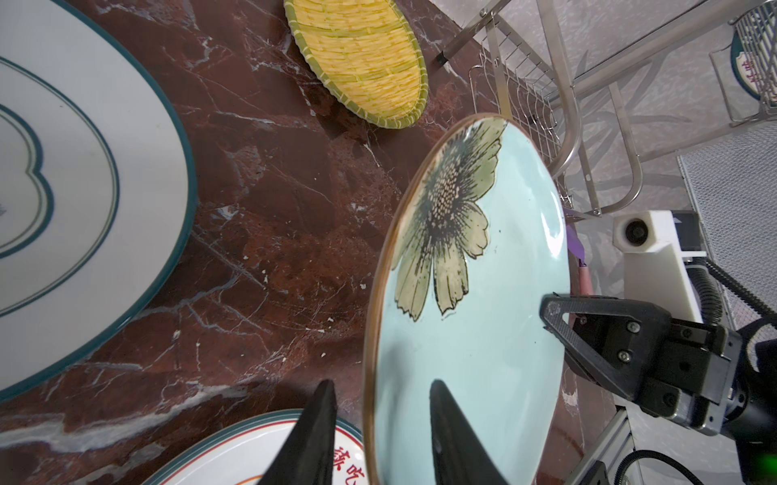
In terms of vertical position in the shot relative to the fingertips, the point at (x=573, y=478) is further down.
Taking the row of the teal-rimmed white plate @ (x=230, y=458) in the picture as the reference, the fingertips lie above it.
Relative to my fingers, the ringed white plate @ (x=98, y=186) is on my left.
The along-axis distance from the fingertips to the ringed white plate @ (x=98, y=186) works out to 9 centimeters.
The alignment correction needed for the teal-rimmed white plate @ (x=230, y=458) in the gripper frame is 9 centimeters left and 9 centimeters down.
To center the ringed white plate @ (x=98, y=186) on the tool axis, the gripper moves 16 centimeters left and 5 centimeters up.
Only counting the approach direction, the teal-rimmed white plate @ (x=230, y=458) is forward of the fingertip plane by 3 centimeters.
